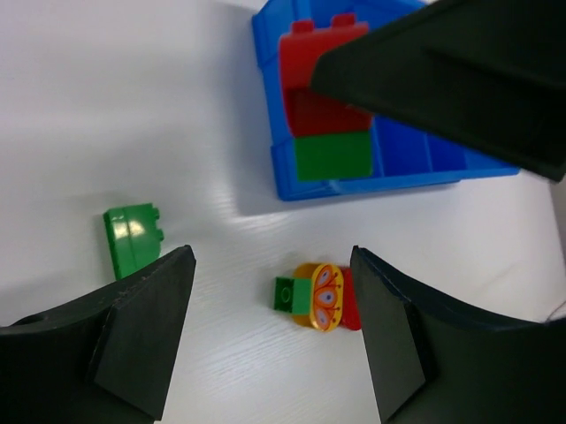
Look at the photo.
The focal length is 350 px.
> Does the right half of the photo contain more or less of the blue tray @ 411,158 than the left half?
more
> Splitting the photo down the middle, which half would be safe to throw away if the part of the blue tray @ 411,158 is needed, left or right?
left
